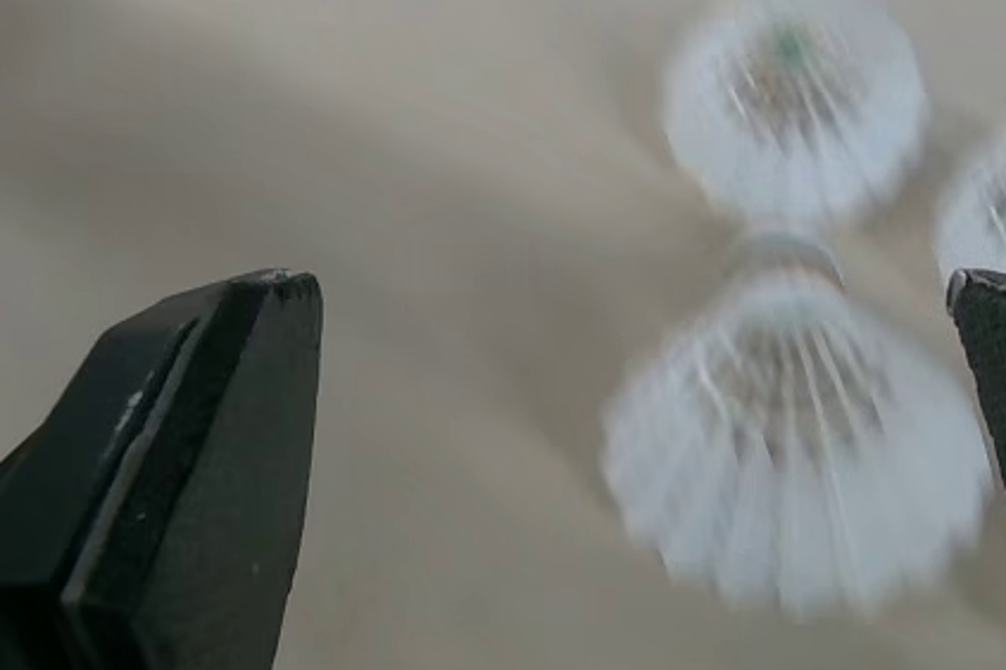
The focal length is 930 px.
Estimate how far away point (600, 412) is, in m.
0.186
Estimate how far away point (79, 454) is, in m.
0.062
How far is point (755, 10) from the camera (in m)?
0.300
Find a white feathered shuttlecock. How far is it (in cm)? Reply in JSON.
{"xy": [795, 457], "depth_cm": 18.5}
